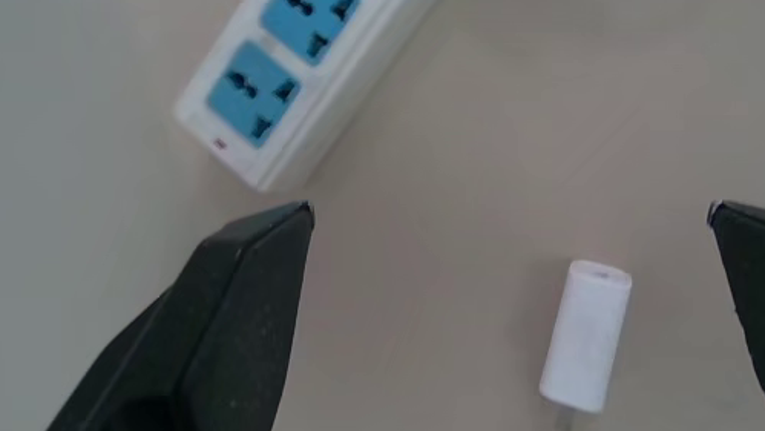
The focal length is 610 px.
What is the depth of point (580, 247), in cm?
23.0
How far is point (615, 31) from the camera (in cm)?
22.6
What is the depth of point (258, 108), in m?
0.235
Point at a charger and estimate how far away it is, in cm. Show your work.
Pixel: (586, 335)
Edge pixels: (551, 338), (615, 354)
Size in pixels = √((615 - 551)² + (354 - 338)²) = 66 px
Actual size ≈ 2.2 cm
Distance from the camera = focal length × actual size / size in pixels = 610 × 2.2 / 66 = 20.3 cm
